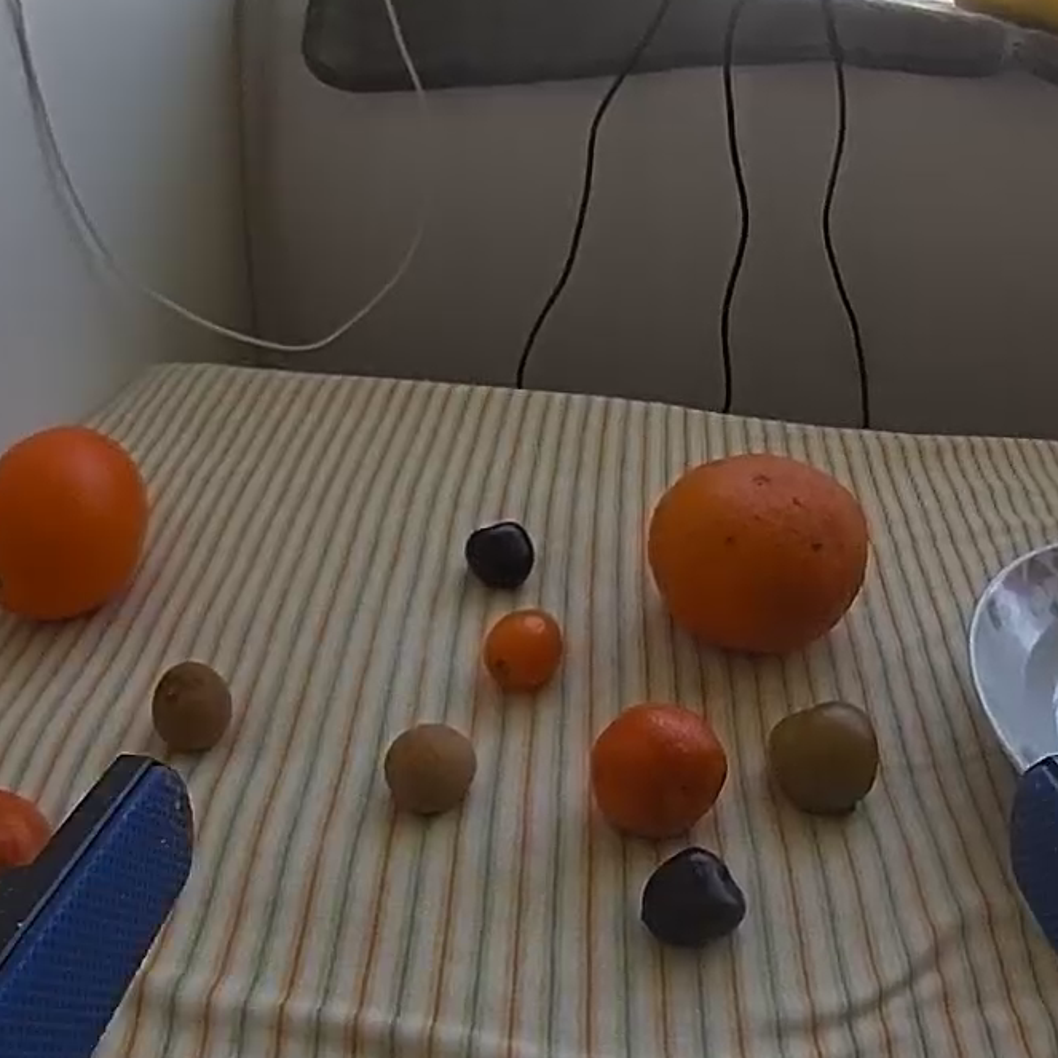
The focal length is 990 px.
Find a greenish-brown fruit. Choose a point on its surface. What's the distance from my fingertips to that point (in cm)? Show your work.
Where the fingertips would meet: pixel (600, 734), depth ≈ 13.1 cm
Greenish-brown fruit: pixel (825, 755), depth ≈ 26.8 cm
Forward = object depth − fingertip depth = 26.8 − 13.1 = 13.7 cm
Right of the fingertips ≈ 6.4 cm
Down from the fingertips ≈ 4.4 cm
Distance = √(forward² + right² + down²) = √(13.7² + 6.4² + 4.4²) = 15.7 cm
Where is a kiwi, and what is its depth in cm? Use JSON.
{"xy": [431, 768], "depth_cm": 26.1}
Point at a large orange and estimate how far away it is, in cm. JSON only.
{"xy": [758, 552], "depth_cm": 30.5}
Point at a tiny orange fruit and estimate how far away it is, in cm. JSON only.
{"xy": [522, 648], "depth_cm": 30.9}
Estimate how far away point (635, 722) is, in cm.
26.1
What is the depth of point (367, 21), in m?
0.52
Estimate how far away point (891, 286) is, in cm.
59.2
